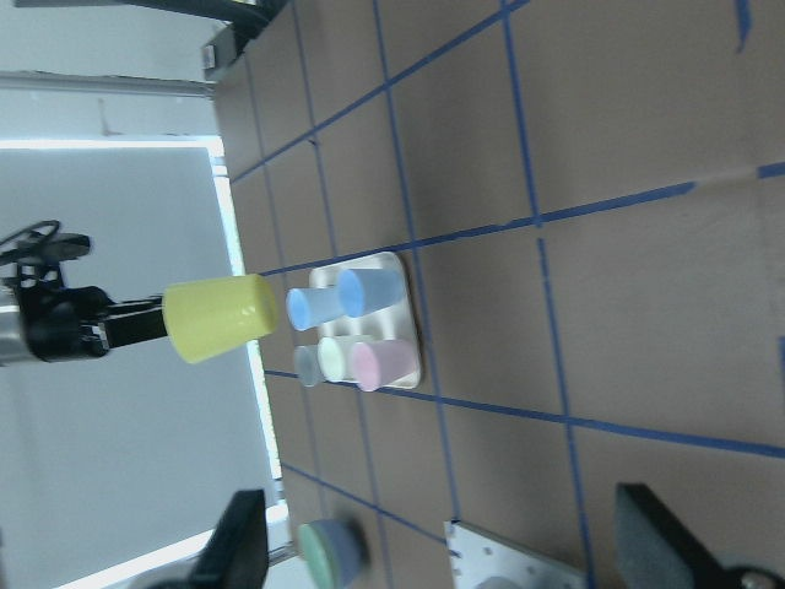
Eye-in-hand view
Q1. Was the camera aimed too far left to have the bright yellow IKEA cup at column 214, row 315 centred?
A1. no

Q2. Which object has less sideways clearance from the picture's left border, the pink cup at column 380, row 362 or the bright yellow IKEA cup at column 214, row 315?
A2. the bright yellow IKEA cup

